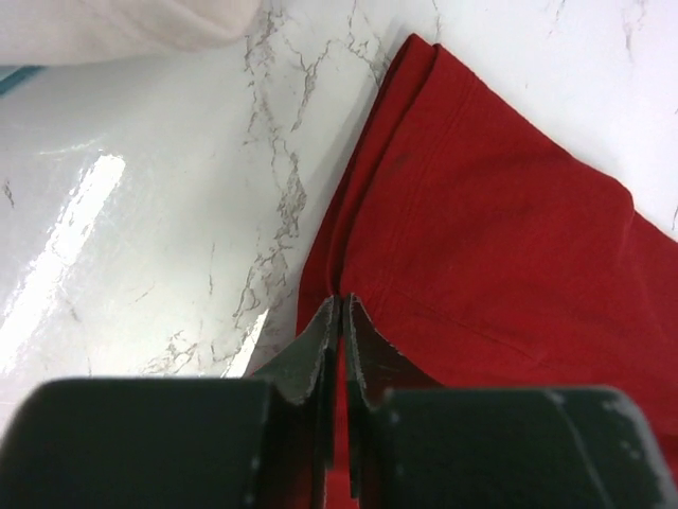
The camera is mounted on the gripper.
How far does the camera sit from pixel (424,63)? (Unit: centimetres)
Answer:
Roughly 17.4 cm
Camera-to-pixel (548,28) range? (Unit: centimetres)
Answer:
Roughly 19.7 cm
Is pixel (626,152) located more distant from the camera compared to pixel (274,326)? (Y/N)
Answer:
Y
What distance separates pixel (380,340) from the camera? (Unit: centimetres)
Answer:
Roughly 10.1 cm
